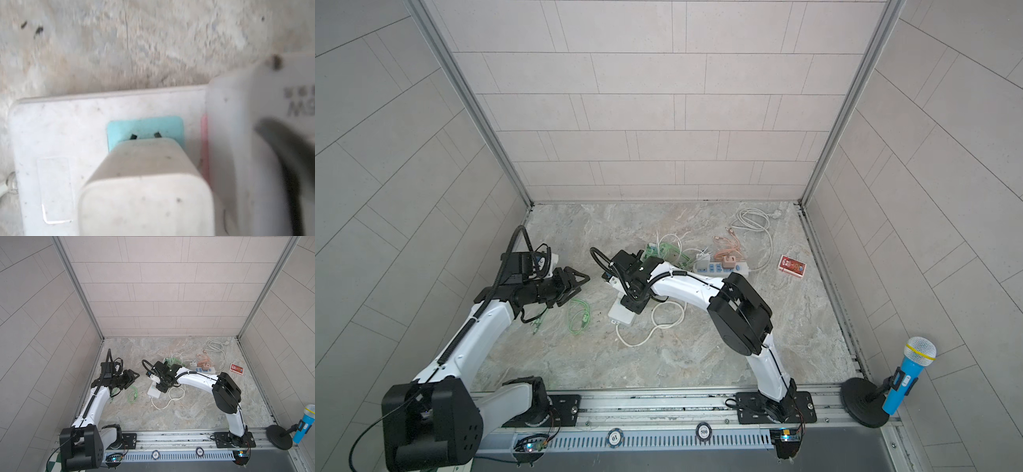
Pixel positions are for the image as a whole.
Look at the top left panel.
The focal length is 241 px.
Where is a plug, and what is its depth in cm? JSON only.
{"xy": [144, 202], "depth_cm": 5.4}
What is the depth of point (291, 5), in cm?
13.1
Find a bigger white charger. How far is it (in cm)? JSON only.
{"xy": [308, 127], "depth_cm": 5.7}
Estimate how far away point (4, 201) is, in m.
0.141
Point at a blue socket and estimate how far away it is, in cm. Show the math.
Position in the image: (144, 127)
Edges: (107, 135), (184, 132)
Size in pixels = √((184 − 107)² + (135 − 132)²) = 77 px
True size ≈ 3.4 cm
Depth = focal length × true size ÷ size in pixels = 241 × 3.4 ÷ 77 = 10.6 cm
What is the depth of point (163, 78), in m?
0.134
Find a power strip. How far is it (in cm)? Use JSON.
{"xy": [54, 143], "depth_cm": 10.9}
